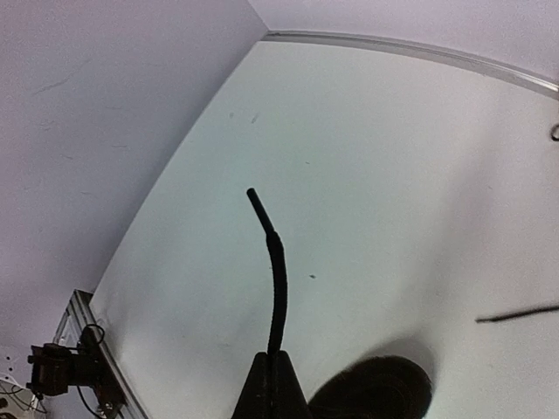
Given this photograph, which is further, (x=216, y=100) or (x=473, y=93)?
(x=216, y=100)

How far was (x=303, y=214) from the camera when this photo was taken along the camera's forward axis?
382 millimetres

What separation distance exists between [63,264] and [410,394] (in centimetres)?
64.2

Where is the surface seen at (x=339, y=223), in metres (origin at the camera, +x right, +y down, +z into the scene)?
(0.079, 0.017, 0.352)

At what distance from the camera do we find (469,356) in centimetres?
22.5

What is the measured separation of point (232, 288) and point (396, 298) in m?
0.212

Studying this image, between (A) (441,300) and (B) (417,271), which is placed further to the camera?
(B) (417,271)

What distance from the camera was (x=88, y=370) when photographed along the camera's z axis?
41.8cm

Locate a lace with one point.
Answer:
(278, 279)

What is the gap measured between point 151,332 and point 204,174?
0.932 feet

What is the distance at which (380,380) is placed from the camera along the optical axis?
213 mm

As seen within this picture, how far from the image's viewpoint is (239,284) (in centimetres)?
39.0

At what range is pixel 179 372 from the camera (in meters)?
0.384

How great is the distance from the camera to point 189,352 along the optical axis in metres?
0.389

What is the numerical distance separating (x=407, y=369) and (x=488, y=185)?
0.701 feet

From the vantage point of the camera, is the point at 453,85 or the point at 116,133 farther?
the point at 116,133

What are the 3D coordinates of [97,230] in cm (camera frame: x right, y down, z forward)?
(-36.5, 4.3, 55.3)

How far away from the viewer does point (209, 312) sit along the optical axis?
398 mm
